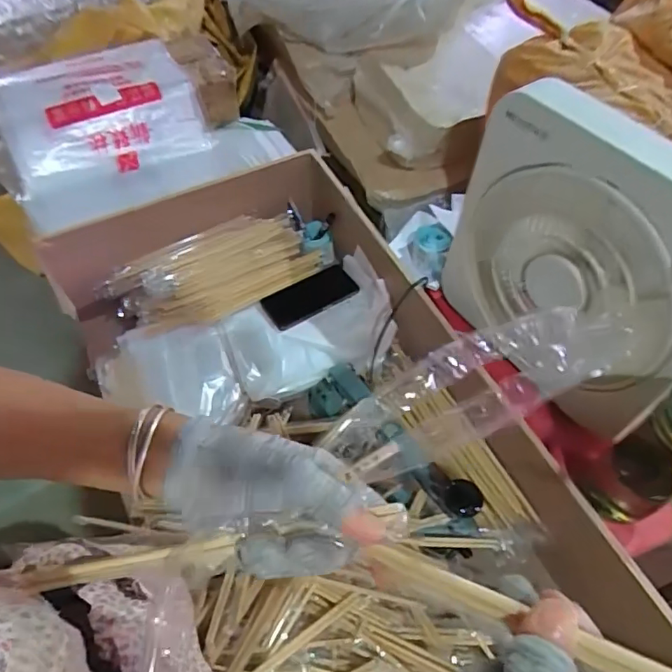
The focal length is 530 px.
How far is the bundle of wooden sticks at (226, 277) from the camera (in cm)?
97.4
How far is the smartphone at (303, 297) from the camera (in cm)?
94.1
